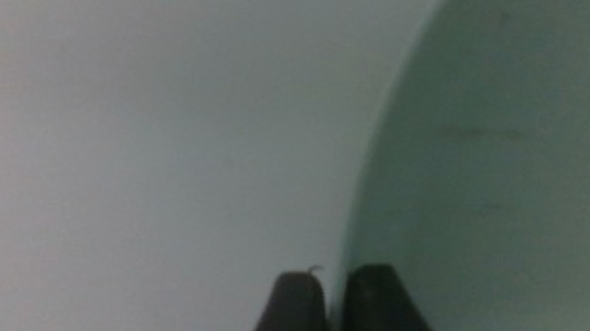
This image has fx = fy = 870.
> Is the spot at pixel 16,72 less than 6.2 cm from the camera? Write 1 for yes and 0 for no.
0
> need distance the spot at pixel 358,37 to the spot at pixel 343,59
My estimate is 0.5 cm.
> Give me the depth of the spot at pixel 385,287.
About 11.6 cm.
